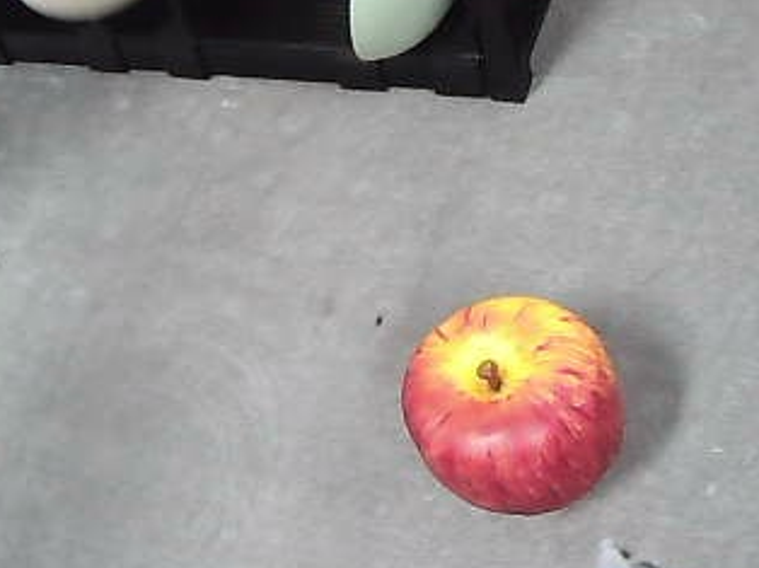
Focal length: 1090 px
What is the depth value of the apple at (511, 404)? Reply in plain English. Measured from the camera, the apple at (511, 404) is 0.350 m away.
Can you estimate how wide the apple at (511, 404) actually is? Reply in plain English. For the apple at (511, 404), the width is 0.070 m.
